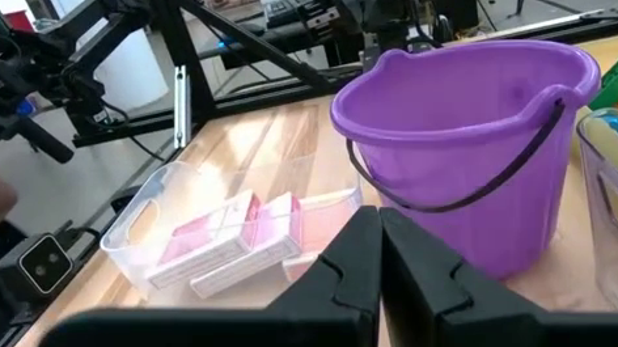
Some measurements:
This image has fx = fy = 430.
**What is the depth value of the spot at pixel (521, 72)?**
Approx. 30.7 cm

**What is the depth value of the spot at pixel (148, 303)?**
Approx. 37.0 cm

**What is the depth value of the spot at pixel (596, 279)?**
Approx. 26.7 cm

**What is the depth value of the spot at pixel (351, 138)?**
Approx. 24.8 cm

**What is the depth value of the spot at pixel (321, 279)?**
Approx. 6.9 cm

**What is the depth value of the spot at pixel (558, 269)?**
Approx. 28.3 cm

